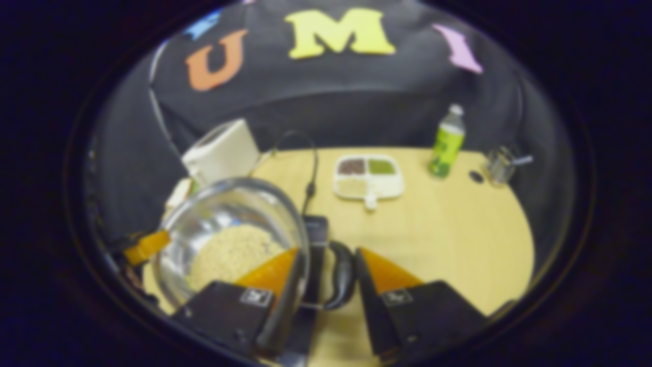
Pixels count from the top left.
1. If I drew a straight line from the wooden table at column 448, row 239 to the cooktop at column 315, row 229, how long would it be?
About 0.250 m.
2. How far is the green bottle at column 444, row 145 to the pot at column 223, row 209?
About 0.451 m.
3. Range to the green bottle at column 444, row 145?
About 0.281 m.
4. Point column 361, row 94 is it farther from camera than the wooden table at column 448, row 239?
Yes.
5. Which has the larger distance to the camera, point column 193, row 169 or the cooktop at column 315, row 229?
Point column 193, row 169.
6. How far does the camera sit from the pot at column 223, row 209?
About 0.225 m.
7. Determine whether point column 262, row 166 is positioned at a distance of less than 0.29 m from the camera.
No.
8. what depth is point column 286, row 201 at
About 0.180 m.
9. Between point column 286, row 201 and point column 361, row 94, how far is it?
About 0.494 m.
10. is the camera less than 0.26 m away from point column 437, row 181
No.
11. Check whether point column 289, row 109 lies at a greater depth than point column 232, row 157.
Yes.
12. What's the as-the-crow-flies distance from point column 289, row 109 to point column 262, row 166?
About 0.253 m.
